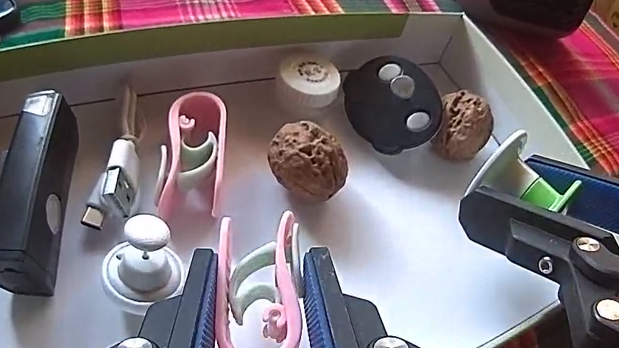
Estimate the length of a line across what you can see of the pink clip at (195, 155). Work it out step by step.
True size ≈ 1.9 cm
Edge pixels: (168, 153), (224, 158)
Size in pixels = √((224 − 168)² + (158 − 153)²) = 56 px
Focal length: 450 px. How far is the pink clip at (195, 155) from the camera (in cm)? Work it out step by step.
Distance from the camera = focal length × true size / size in pixels = 450 × 1.9 / 56 = 15.3 cm
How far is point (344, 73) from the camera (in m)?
0.22
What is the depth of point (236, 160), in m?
0.18
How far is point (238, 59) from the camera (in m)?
0.19
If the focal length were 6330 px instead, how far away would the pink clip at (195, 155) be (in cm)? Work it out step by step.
Distance from the camera = focal length × true size / size in pixels = 6330 × 1.9 / 56 = 214.8 cm
